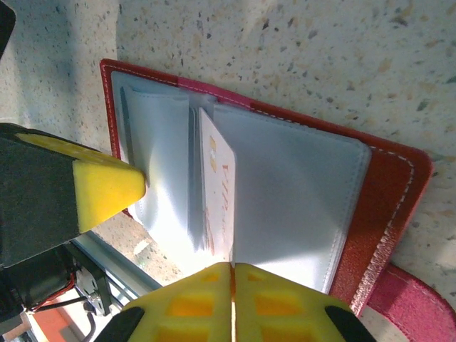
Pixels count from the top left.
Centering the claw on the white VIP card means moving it 0.5 centimeters to the left and 3.0 centimeters up.
